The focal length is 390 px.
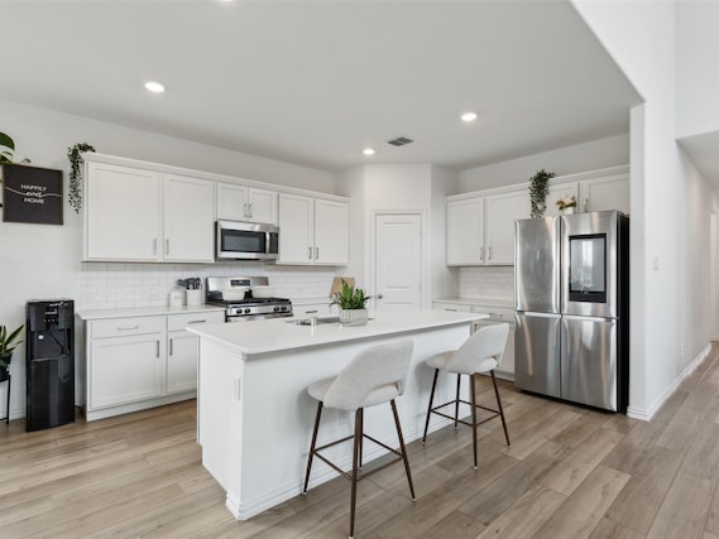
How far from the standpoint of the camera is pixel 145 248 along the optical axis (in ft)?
12.5

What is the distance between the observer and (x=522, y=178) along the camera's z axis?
5013mm

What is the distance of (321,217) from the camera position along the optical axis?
5217 mm

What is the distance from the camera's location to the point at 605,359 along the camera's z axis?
3481 mm

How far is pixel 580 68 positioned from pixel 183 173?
362 cm

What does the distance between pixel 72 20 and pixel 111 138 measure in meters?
1.75

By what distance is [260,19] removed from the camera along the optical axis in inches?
90.1

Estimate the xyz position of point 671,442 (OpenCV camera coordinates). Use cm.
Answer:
(232, 128, 292)

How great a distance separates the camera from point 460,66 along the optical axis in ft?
9.07

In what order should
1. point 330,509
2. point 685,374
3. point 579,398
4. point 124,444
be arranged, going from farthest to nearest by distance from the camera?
point 685,374, point 579,398, point 124,444, point 330,509

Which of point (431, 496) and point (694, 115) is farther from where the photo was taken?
point (694, 115)

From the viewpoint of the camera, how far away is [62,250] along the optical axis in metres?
3.63

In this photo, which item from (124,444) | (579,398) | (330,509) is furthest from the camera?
(579,398)

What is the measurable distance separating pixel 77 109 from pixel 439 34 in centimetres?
322

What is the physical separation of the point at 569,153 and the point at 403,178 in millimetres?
1980

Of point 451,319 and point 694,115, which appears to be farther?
point 694,115

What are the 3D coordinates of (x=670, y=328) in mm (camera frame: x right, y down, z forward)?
(3142, 600, 3973)

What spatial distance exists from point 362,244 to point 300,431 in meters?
3.30

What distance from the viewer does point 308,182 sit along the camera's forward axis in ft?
18.1

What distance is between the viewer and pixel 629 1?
2.91 metres

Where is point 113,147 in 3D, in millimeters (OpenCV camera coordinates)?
(-2416, -1203, 3883)

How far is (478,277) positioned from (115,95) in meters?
4.52

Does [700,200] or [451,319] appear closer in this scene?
[451,319]
